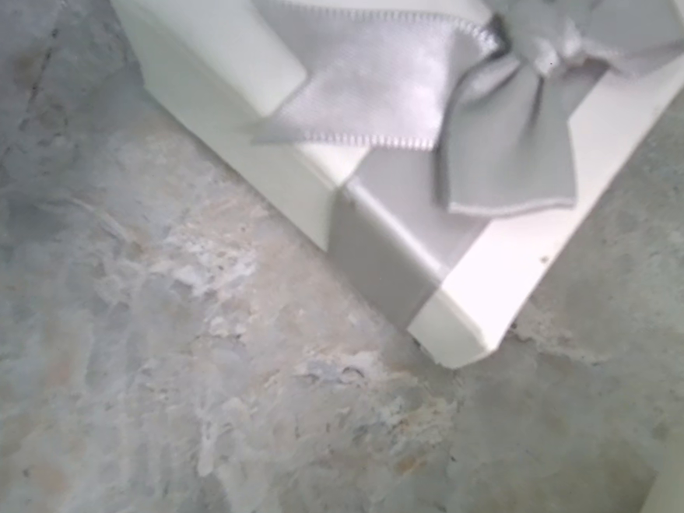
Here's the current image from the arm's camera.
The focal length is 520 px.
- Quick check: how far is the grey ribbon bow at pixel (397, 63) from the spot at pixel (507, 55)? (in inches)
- About 0.7 inches, straight-line.
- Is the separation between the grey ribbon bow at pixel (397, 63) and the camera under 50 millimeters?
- Nope.
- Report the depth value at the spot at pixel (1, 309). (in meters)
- It's about 0.109 meters away.
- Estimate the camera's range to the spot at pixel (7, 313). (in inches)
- Maybe 4.3 inches.
